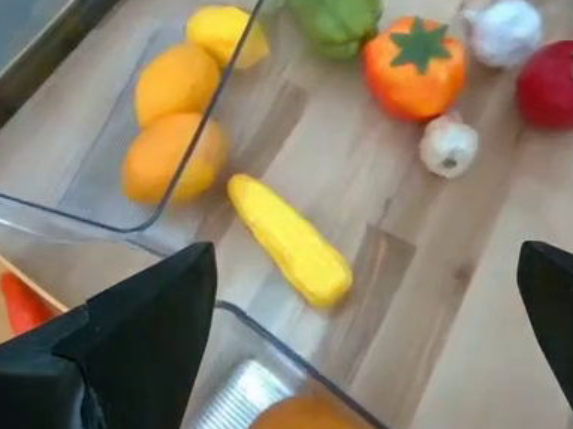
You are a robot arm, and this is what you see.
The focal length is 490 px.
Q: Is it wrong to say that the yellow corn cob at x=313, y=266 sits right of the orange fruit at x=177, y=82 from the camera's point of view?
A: no
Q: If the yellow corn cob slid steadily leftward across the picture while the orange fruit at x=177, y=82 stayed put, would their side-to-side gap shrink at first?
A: yes
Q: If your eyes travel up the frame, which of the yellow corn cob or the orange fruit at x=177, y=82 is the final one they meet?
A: the orange fruit
